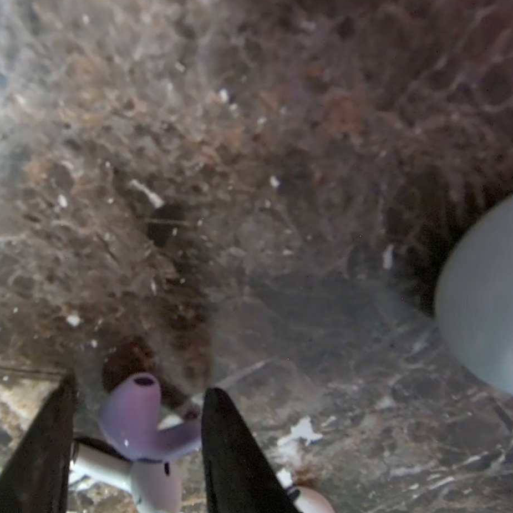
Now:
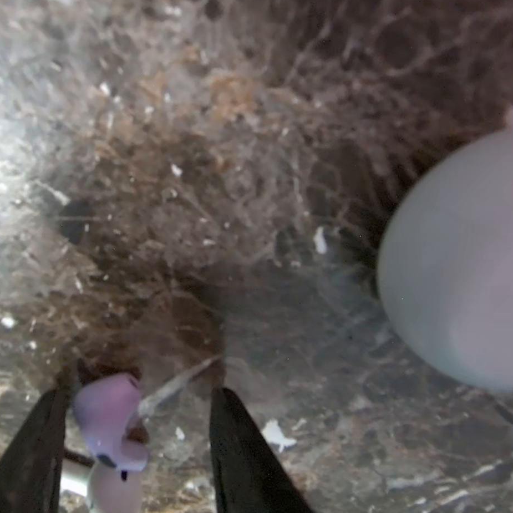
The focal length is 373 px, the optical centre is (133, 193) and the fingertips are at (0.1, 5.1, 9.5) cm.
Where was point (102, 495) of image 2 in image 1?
[149, 488]
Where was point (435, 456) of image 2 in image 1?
[436, 448]
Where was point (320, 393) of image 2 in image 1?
[354, 393]
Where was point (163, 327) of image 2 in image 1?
[227, 330]
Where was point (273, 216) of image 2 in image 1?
[353, 231]
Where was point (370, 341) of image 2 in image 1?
[408, 348]
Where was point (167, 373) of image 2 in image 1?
[220, 373]
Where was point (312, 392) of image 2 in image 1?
[347, 393]
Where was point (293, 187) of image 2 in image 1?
[376, 206]
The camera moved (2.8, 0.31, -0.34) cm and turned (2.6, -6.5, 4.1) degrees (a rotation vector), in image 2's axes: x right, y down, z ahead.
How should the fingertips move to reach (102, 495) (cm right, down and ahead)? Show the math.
Same point in image 1: (149, 488)
Lens distortion: small
Without the rotation = (149, 488) rotated by (-2.6, 6.5, -4.1) degrees = (216, 518)
Parallax in x = 216 − 102 = 114 px
Pixels from centre = 216 − 133 = 83 px
Depth = (focal length × move right − pixels from centre × move ahead) ÷ parallax = (373 × 2.8 − 83 × (-0.34)) ÷ 114 = (1044.4 − (-28.22)) ÷ 114 = 1072.62 ÷ 114 = 9.4 cm
Right of the camera ≈ -0.8 cm
Down from the camera ≈ 7.1 cm
From the fingertips = (right, down, depth) − fingertips = (-0.8, 7.1, 9.4) − (0.1, 5.1, 9.5) = (-0.9, 2.0, -0.1) cm
Is that point where the fingertips would close? maybe
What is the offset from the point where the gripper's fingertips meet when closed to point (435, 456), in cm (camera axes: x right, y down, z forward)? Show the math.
Same point in image 1: (436, 448)
Lens distortion: small
Without the rotation = (436, 448) rotated by (-2.6, 6.5, -4.1) degrees = (548, 478)
Parallax in x = 548 − 435 = 113 px
Pixels from centre = 548 − 133 = 415 px
Depth = (focal length × move right − pixels from centre × move ahead) ÷ parallax = (373 × 2.8 − 415 × (-0.34)) ÷ 113 = (1044.4 − (-141.1)) ÷ 113 = 1185.5 ÷ 113 = 10.5 cm
Right of the camera ≈ 8.6 cm
Down from the camera ≈ 6.9 cm
From the fingertips = (right, down, depth) − fingertips = (8.6, 6.9, 10.5) − (0.1, 5.1, 9.5) = (8.5, 1.8, 1.0) cm
Is that point where the fingertips would close? no
